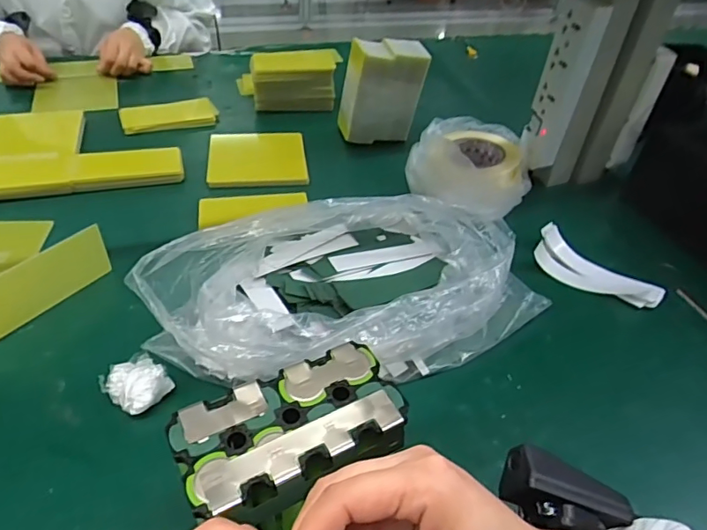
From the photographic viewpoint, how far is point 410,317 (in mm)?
466

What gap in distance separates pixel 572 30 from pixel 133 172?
0.600 m

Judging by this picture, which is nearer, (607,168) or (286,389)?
(286,389)

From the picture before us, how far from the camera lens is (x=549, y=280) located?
0.629 metres

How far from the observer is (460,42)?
1.151 metres

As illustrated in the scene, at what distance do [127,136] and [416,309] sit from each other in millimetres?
589

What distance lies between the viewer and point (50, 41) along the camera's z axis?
3.306 ft

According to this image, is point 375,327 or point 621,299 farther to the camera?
point 621,299

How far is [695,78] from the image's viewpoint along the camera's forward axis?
2.767 feet

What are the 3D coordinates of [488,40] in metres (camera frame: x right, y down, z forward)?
(0.283, -0.469, 1.075)

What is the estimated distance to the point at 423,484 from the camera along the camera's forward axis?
217 millimetres

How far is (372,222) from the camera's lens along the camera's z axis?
60.3 cm

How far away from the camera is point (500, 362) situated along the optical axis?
0.529 meters

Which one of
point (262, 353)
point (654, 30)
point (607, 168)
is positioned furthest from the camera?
point (607, 168)

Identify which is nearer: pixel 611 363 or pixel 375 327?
pixel 375 327

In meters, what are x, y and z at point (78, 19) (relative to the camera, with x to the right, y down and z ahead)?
(-0.533, -0.475, 0.995)

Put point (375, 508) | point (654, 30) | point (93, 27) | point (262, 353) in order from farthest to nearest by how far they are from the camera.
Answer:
point (93, 27) > point (654, 30) > point (262, 353) > point (375, 508)

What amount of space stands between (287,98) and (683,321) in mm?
670

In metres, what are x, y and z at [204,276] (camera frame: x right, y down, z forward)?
(-0.140, 0.010, 0.486)

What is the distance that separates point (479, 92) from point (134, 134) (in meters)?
0.700

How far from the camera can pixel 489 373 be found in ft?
1.694

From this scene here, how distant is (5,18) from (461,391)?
1.058 metres

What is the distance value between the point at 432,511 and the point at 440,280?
350 mm
